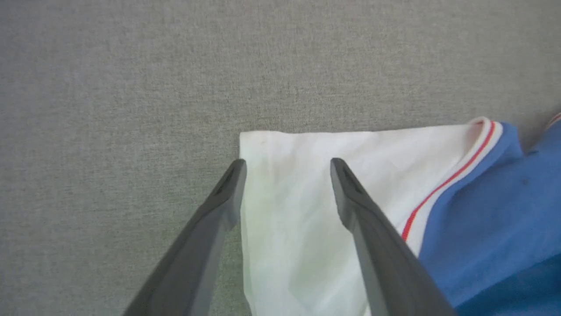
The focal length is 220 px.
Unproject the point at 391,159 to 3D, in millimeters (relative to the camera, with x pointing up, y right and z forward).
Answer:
(-5, 68, 131)

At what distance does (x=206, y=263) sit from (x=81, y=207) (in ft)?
0.358

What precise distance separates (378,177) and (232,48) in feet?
0.386

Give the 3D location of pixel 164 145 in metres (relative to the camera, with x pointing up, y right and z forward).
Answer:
(0.003, -0.067, 0.123)

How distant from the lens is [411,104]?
0.441ft

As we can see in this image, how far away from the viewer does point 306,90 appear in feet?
0.427

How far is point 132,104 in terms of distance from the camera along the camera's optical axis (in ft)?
0.406

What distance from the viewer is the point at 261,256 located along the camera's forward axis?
122 millimetres

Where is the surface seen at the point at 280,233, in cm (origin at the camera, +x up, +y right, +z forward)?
(-4.8, 0.0, 12.4)

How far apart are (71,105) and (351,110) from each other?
0.168m

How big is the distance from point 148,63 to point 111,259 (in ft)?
0.380

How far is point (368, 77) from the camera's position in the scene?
0.438ft

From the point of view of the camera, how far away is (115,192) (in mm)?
121

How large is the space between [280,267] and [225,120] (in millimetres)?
91

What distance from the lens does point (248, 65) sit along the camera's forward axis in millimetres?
129

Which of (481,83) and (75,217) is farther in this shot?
(481,83)

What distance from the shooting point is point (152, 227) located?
12.1 centimetres

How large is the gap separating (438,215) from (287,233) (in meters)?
0.094

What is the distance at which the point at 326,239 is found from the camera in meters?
0.124
